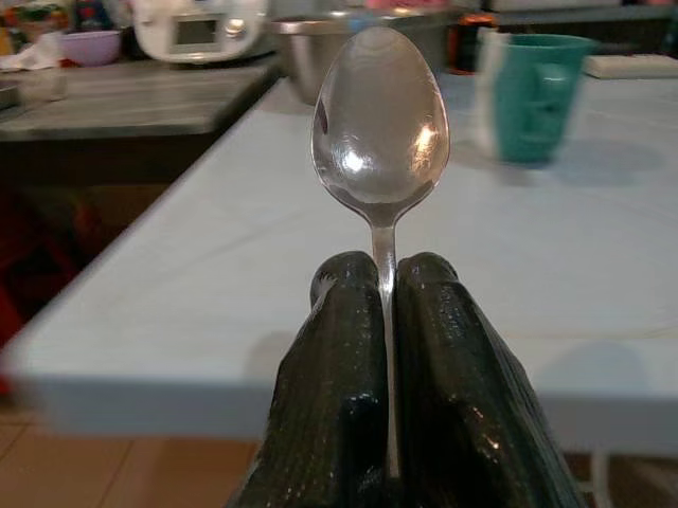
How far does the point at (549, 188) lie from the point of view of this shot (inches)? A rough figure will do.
13 in.
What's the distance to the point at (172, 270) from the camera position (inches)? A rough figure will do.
10 in.
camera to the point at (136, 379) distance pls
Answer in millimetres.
186 mm.
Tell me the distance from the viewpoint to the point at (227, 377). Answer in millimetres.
183 mm.
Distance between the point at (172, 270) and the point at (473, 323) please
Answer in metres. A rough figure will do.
0.22 m.
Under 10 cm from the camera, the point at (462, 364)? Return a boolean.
True
